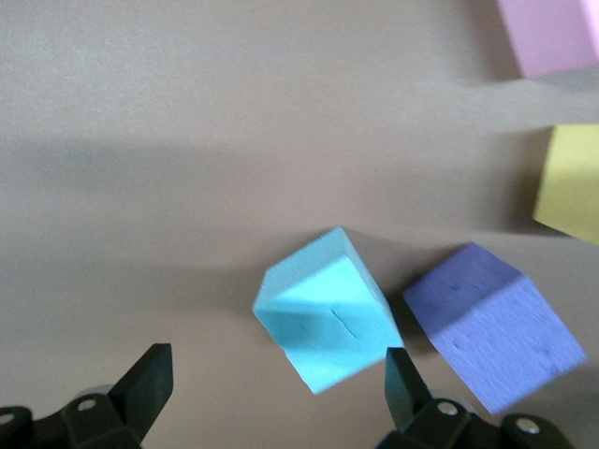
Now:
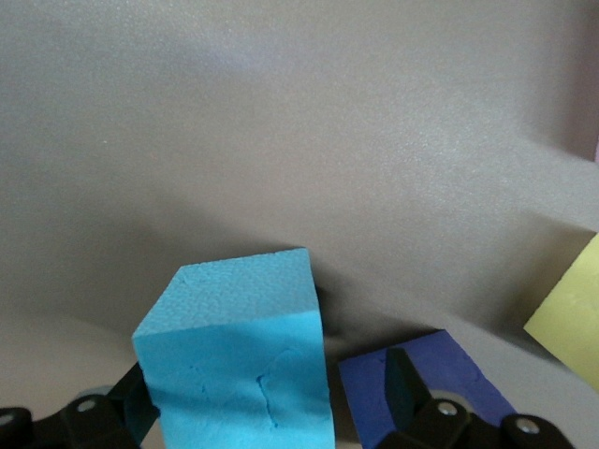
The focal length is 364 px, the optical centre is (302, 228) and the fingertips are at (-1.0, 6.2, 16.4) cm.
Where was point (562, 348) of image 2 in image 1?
[568, 224]
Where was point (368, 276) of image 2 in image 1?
[396, 228]
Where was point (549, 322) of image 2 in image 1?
[546, 206]
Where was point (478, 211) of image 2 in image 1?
[454, 151]
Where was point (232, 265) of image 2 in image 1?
[296, 255]
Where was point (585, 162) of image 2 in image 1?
[516, 81]
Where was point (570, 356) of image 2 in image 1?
[577, 228]
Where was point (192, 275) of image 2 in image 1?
[274, 271]
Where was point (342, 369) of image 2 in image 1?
[405, 296]
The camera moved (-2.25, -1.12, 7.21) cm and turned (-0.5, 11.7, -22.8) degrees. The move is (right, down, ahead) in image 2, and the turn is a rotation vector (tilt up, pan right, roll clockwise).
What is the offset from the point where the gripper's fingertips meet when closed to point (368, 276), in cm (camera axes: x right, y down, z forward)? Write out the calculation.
Same point in image 1: (396, 228)
Lens distortion: small
With the camera's turn undone = (396, 228) rotated by (0.5, -11.7, 22.8) degrees = (315, 246)
Disparity in x = 315 − 368 = -53 px
Pixels from centre = 315 − 302 = 13 px
Depth = (focal length × move right − pixels from centre × move ahead) / disparity = (364 × (-2.25) − 13 × 7.21) / (-53) = (-819 − 93.73) / (-53) = -912.73 / (-53) = 17.2 cm
Right of the camera = (x − centre x) × depth / focal length = (368 − 302) × 17.2 / 364 = 3.1 cm
Down from the camera = (y − centre y) × depth / focal length = (276 − 228) × 17.2 / 364 = 2.3 cm
Offset = (right, down, depth) − fingertips = (3.1, 2.3, 17.2) − (-1.0, 6.2, 16.4) = (4.1, -3.9, 0.8) cm
If I closed now, would that point be between the fingertips? no
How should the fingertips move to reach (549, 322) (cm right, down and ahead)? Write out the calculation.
Same point in image 1: (546, 206)
Lens distortion: small
With the camera's turn undone = (546, 206) rotated by (0.5, -11.7, 22.8) degrees = (443, 278)
Disparity in x = 443 − 549 = -106 px
Pixels from centre = 443 − 302 = 141 px
Depth = (focal length × move right − pixels from centre × move ahead) / disparity = (364 × (-2.25) − 141 × 7.21) / (-106) = (-819 − 1016.61) / (-106) = -1835.61 / (-106) = 17.3 cm
Right of the camera ≈ 11.9 cm
Down from the camera ≈ 4.5 cm
Offset = (right, down, depth) − fingertips = (11.9, 4.5, 17.3) − (-1.0, 6.2, 16.4) = (12.9, -1.7, 0.9) cm
If I closed now, would that point be between the fingertips? no
